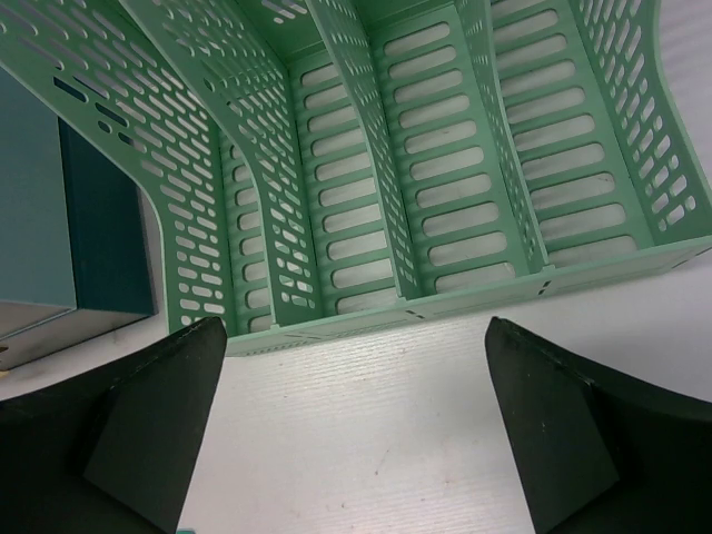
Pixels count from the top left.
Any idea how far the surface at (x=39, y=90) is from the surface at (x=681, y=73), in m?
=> Looks like 0.416 metres.
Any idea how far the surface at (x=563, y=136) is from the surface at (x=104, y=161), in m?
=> Looks like 0.397 metres.
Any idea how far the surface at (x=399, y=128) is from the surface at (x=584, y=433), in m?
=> Looks like 0.315 metres.
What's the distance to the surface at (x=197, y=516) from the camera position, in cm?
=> The camera is 35.6 centimetres from the surface at (x=197, y=516).
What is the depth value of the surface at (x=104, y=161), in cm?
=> It's roughly 40.7 centimetres from the lens.
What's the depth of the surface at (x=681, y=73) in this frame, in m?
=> The depth is 0.308 metres.
